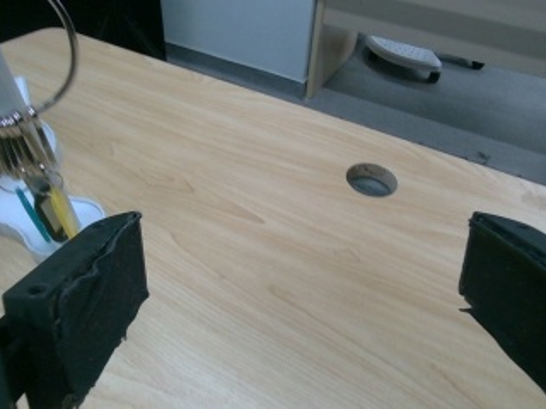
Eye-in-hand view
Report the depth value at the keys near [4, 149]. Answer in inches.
8.0 inches.

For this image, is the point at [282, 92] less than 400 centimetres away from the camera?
Yes.

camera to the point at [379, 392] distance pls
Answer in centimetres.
22.3 centimetres.

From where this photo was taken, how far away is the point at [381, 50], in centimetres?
182.6 centimetres.

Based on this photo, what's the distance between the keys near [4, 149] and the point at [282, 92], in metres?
1.567 metres.

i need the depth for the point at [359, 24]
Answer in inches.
54.2 inches.

